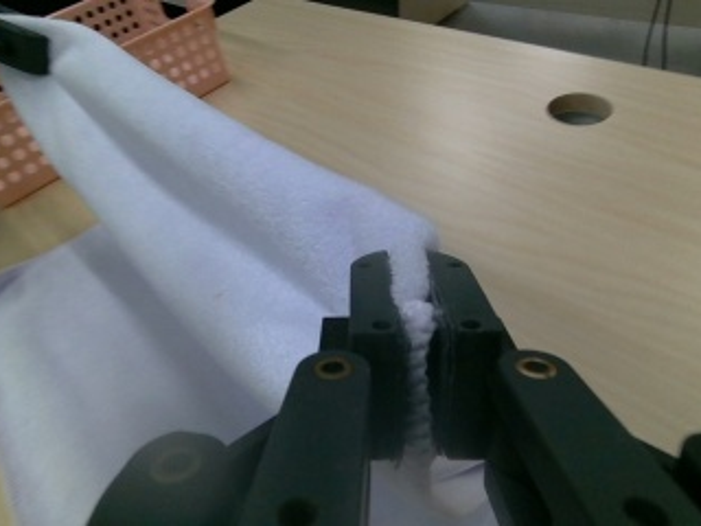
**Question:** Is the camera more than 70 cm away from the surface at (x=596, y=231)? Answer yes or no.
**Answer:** No

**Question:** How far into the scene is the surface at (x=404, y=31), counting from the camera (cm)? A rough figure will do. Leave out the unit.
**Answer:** 54

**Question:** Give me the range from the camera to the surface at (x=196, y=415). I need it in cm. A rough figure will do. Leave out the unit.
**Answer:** 26

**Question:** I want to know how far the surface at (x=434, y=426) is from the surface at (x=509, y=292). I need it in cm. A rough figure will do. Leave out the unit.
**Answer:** 20

